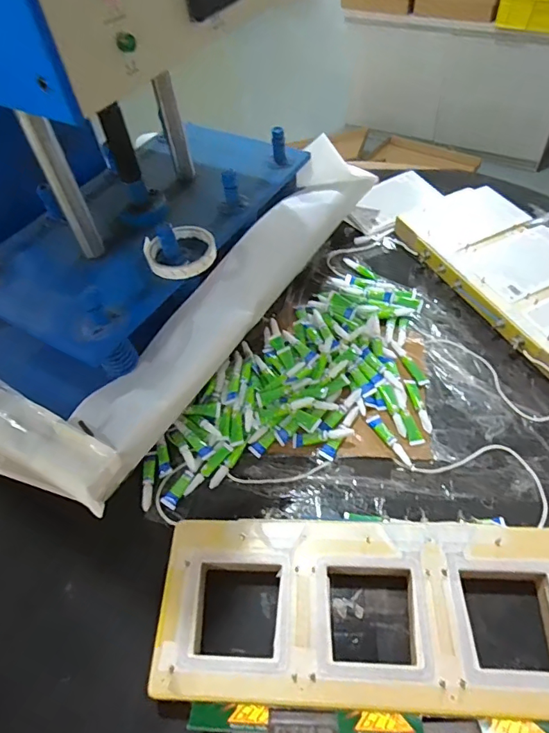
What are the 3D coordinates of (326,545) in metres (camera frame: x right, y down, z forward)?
(0.055, 0.192, 0.506)

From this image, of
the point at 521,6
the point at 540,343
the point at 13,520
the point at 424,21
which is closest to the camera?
the point at 13,520

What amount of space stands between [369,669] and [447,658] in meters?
0.075

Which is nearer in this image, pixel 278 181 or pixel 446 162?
pixel 278 181

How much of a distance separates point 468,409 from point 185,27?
0.539 m

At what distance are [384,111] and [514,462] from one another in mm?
2296

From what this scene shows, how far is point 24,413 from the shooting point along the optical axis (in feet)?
1.826

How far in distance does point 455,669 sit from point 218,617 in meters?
0.241

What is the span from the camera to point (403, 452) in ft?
1.969

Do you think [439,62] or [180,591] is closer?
[180,591]

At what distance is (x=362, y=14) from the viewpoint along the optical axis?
214.6 cm

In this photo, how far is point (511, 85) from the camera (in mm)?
2022

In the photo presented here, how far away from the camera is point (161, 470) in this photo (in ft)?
2.002

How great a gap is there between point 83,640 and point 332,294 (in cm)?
56.1

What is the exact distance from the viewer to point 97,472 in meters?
0.526

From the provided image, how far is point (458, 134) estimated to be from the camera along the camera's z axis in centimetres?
228.0

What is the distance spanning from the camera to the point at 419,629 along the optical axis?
46.3cm

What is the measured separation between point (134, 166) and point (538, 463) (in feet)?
2.159

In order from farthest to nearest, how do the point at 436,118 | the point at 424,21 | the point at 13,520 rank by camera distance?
1. the point at 436,118
2. the point at 424,21
3. the point at 13,520

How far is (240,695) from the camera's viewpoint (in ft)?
1.446

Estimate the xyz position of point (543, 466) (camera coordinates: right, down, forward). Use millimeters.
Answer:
(334, 124, 585)

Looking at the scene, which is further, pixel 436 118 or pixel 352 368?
pixel 436 118

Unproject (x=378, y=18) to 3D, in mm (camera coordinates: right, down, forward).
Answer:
(467, -1569, 2126)
